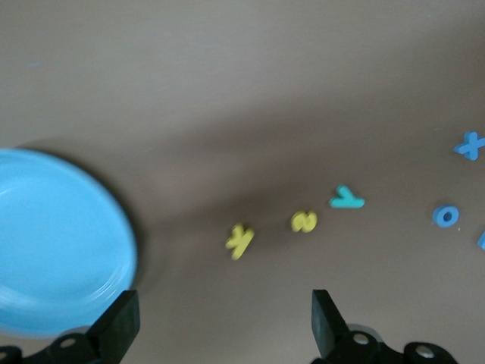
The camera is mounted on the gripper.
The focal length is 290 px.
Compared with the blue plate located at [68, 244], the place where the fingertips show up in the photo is lower.
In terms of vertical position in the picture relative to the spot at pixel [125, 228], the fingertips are further down.
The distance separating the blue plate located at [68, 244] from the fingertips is 215 millimetres.
